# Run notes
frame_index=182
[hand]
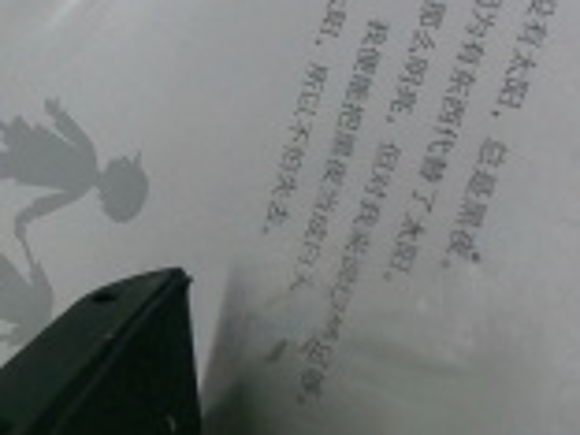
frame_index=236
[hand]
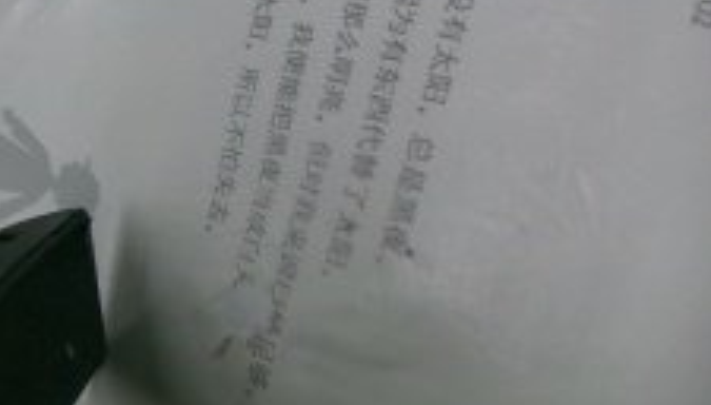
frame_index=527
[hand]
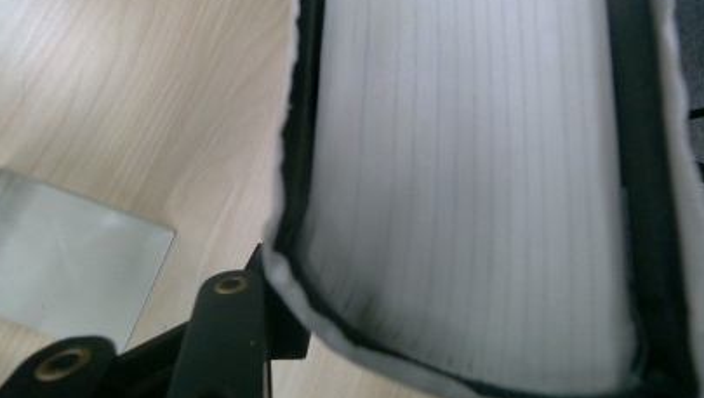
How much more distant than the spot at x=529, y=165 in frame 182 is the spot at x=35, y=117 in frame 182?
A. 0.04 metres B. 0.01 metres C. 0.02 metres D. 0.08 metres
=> A.
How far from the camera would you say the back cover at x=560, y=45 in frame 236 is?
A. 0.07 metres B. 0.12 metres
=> A.
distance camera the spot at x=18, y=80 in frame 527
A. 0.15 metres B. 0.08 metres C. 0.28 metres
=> C.
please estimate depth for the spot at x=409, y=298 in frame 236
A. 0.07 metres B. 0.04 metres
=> A.
